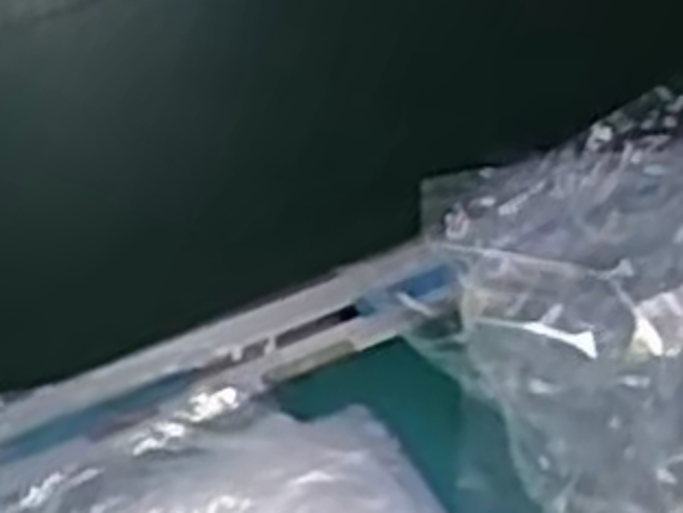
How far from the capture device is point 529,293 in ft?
2.294

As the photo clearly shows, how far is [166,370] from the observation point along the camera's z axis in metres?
0.703

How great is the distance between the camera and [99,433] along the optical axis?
0.686 meters

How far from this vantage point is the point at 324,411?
693 millimetres

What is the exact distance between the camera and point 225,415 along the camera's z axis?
2.256ft

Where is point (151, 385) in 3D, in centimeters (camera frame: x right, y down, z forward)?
(-8.1, 5.5, 69.9)

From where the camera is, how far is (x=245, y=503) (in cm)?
66.0

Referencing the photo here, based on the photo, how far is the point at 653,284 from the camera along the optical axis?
2.339 ft

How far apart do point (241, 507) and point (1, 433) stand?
10.9 cm

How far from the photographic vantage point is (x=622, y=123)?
0.744 meters

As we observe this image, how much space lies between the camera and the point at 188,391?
27.45 inches

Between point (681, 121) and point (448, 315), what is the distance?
15.1 centimetres

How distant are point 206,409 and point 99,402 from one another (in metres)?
0.045

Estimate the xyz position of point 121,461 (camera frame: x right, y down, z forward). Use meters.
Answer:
(-0.090, 0.084, 0.670)

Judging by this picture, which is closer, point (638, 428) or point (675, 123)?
point (638, 428)

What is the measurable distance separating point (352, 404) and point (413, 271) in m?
0.071

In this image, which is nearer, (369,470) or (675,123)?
(369,470)

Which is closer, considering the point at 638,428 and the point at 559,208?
the point at 638,428

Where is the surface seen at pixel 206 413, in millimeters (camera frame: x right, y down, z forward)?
(-57, 66, 690)

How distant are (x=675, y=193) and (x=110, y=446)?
0.894ft

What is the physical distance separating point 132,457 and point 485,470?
0.146 m
